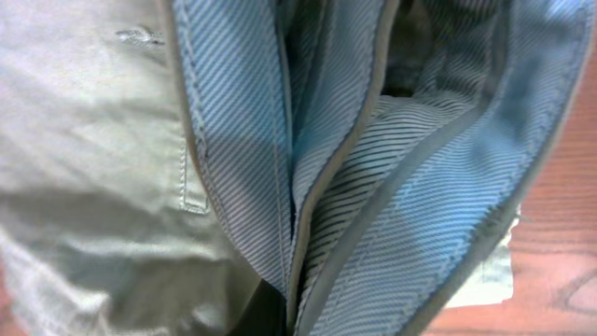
The real-world distance between the spot at (536, 50) and the spot at (569, 207) is approximately 12.7 cm.
Looking through the camera, the spot at (560, 183) is about 22.2 cm away.
In this image, the depth of the spot at (536, 50) is roughly 18.3 cm.
Along the camera's viewing axis, the spot at (569, 207) is 22.8 cm out.
The distance from the spot at (547, 56) to the spot at (497, 83) is 3.3 cm.
Looking at the spot at (547, 56) and the spot at (557, 141), the camera sits closer to the spot at (547, 56).
Comparing the spot at (558, 298) and the spot at (497, 83), the more distant object is the spot at (558, 298).
